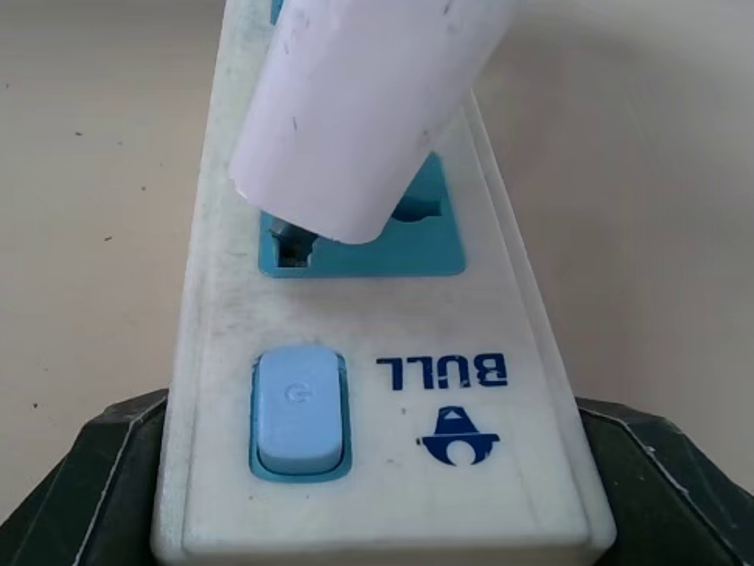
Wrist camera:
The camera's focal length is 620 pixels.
Query: gripper aperture needed for the blue switch @ [299, 419]? Tell me briefly.
Result: 1.1 cm or so.
Query: What's the range from the camera to the blue switch @ [299, 419]? Tell me briefly.
Result: Maybe 7.7 cm.
